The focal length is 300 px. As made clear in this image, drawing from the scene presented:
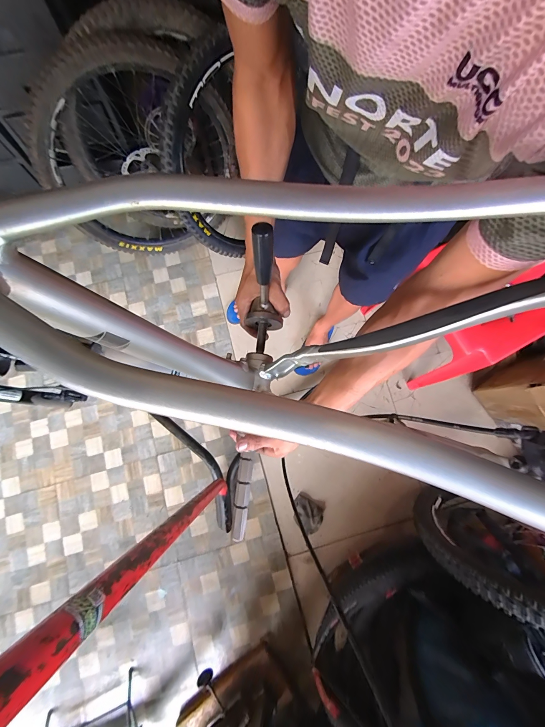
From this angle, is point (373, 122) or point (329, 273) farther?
point (329, 273)

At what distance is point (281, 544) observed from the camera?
110.1 centimetres

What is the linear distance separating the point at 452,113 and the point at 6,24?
3.876ft

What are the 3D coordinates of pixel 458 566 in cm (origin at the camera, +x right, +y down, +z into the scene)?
(46.2, 50.4, 73.4)

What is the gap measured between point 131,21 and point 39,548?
5.487 ft

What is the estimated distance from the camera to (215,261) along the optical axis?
1.317m

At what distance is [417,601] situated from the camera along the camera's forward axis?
0.822 metres

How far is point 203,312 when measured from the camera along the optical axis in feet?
4.214

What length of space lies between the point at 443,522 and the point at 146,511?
1.075 meters

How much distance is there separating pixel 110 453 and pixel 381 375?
114.5 cm

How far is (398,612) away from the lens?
0.831 metres

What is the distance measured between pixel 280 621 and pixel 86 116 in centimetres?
179.6

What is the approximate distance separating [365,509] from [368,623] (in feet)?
1.203

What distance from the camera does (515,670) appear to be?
0.614 m

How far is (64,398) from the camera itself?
784mm

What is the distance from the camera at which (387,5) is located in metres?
0.174

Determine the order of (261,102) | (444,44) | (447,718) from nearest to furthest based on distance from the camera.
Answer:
(444,44), (261,102), (447,718)

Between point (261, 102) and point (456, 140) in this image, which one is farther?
point (261, 102)

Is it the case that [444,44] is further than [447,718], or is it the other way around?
[447,718]

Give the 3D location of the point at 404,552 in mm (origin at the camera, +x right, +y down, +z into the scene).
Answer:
(387, 555, 869)

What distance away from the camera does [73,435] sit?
3.856 ft

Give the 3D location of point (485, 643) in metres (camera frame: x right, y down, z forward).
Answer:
(0.485, 0.636, 0.672)

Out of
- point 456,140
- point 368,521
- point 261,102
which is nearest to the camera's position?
point 456,140
